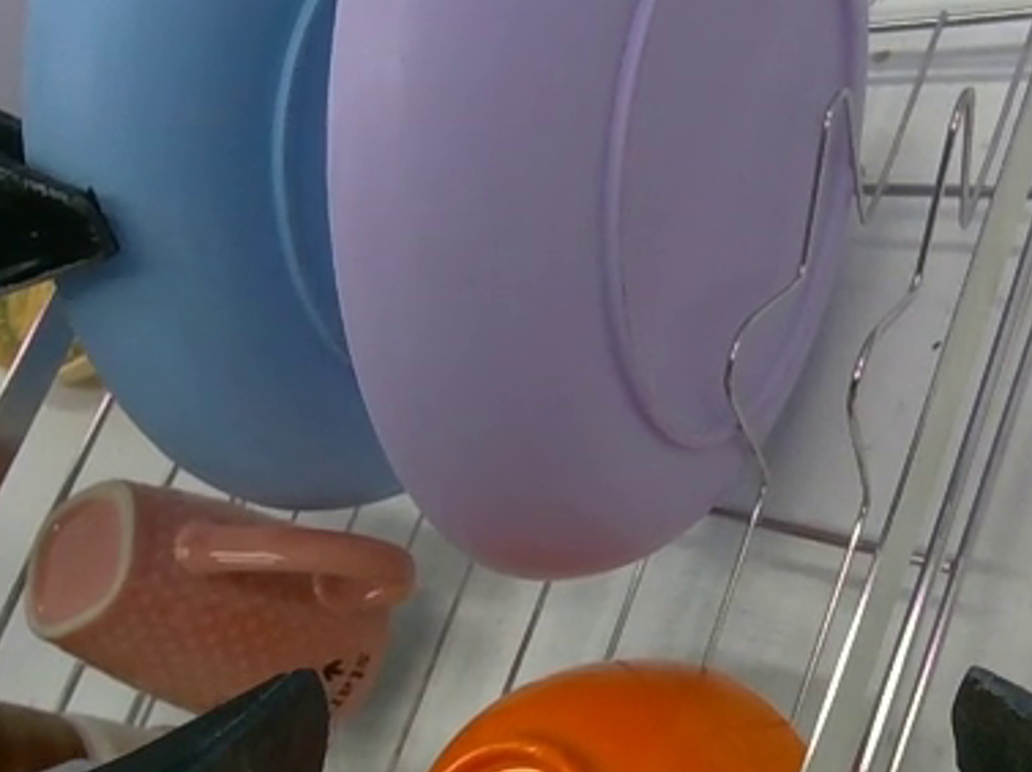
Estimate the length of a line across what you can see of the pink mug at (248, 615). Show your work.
True size ≈ 10.0 cm
Edge pixels: (30, 563), (383, 648)
Size in pixels = √((383 - 30)² + (648 - 563)²) = 363 px
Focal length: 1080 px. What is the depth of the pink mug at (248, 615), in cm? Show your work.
Distance from the camera = focal length · true size / size in pixels = 1080 · 10.0 / 363 = 29.8 cm
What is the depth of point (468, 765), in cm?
24.4
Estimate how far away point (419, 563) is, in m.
0.381
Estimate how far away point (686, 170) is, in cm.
20.0
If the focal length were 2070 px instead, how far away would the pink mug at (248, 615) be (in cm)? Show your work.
Distance from the camera = focal length · true size / size in pixels = 2070 · 10.0 / 363 = 57.0 cm
